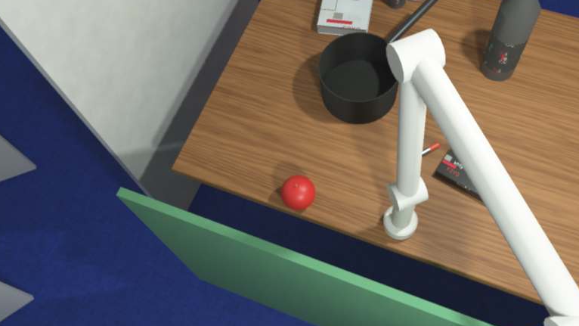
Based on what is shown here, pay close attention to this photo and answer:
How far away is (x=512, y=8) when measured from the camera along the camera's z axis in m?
1.255

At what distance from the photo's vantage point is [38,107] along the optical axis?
2312 millimetres

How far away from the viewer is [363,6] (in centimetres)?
156.8

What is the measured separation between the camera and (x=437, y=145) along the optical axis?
55.13 inches

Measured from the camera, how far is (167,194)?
187.2 centimetres

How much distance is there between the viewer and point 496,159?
29.40 inches

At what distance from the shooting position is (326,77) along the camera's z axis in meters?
1.521

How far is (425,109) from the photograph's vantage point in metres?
0.909

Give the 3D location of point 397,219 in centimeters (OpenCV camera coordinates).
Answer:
(23.5, 12.3, 125.5)

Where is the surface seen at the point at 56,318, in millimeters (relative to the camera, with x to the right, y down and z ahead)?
(-768, 513, 1952)

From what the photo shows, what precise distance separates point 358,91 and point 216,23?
1.864ft

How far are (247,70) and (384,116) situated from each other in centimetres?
38.6

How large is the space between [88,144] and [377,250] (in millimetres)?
1147

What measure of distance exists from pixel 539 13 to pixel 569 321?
817mm

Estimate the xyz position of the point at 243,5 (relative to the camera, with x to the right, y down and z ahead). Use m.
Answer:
(-0.153, -0.527, 1.960)

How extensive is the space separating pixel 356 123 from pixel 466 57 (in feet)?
1.149

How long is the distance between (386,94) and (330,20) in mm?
318

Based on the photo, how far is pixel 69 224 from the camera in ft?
6.855
